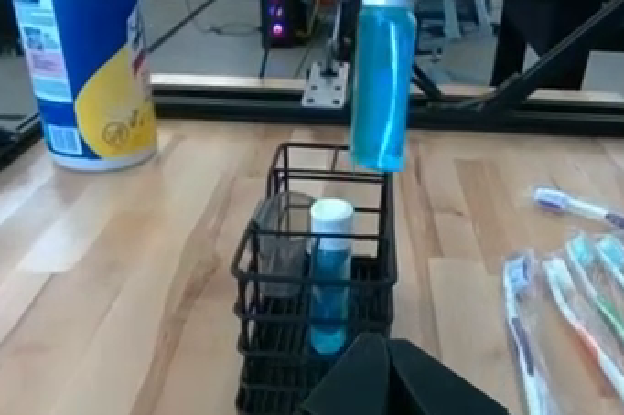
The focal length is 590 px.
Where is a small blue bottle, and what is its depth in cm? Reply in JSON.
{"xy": [385, 57], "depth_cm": 25.4}
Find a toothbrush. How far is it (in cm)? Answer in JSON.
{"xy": [551, 198], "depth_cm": 53.7}
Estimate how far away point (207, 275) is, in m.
0.44
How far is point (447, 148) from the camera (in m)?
0.65
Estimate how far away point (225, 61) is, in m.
3.48
